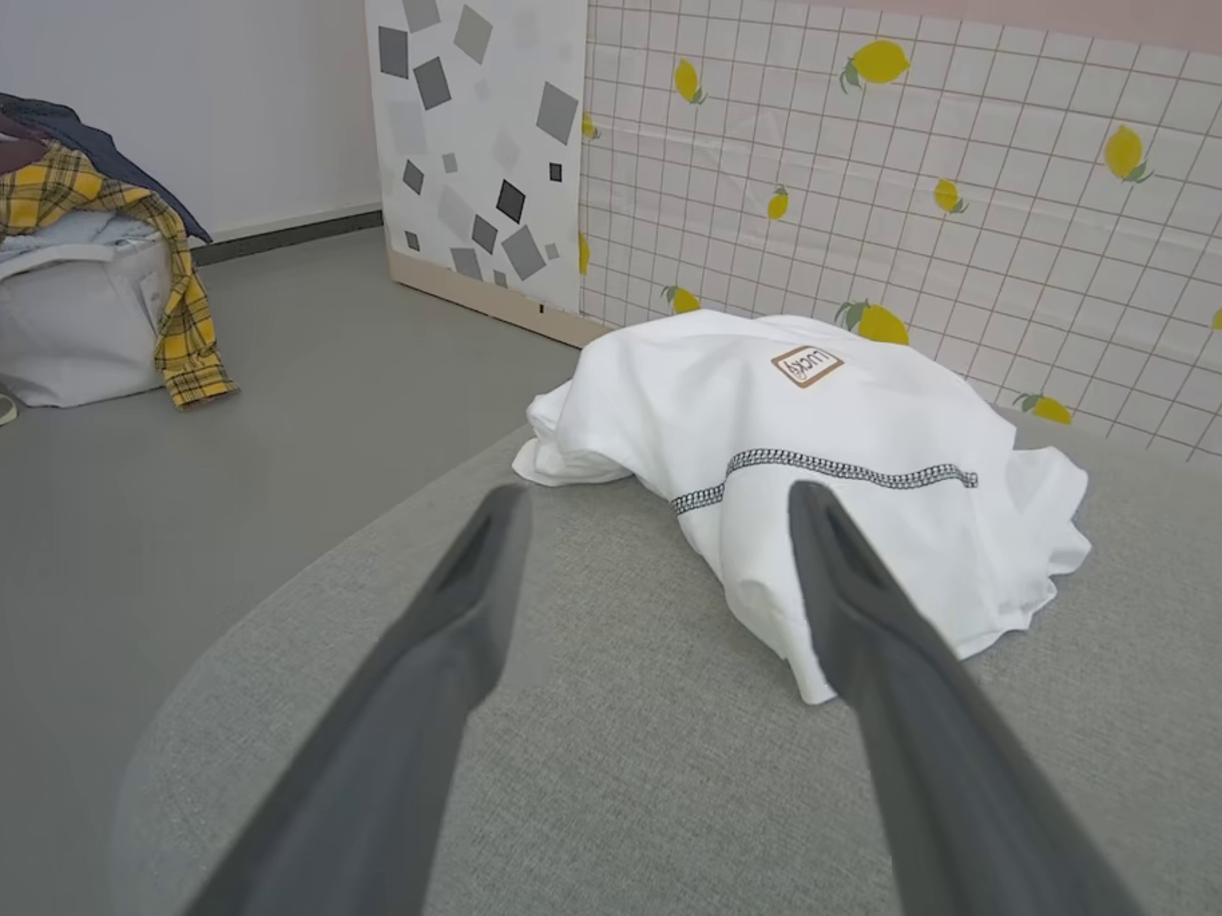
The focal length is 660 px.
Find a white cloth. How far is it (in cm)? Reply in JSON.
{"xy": [703, 389], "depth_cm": 30.5}
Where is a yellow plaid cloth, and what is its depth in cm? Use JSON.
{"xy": [14, 205], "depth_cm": 87.8}
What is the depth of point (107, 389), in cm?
106.5
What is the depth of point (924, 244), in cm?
89.3
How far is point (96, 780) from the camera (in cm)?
59.1
